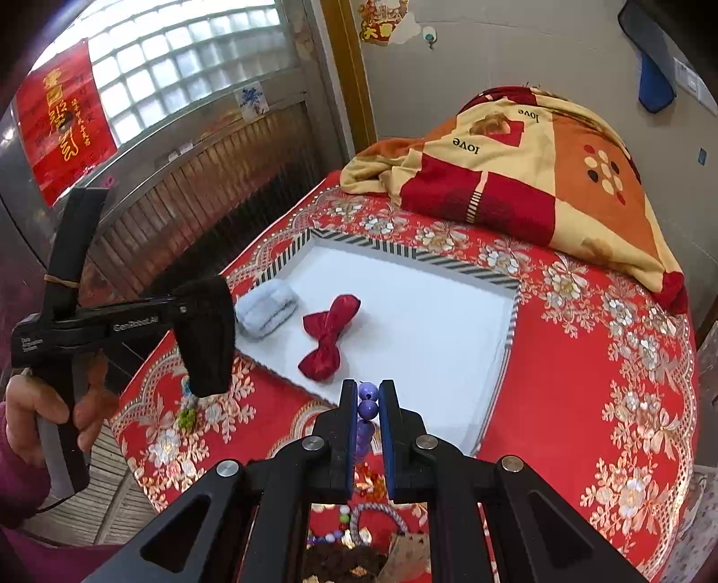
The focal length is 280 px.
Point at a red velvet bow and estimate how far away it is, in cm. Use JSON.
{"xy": [325, 326], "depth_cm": 32.2}
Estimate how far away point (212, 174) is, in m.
0.47
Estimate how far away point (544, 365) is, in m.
0.27
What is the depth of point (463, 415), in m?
0.26
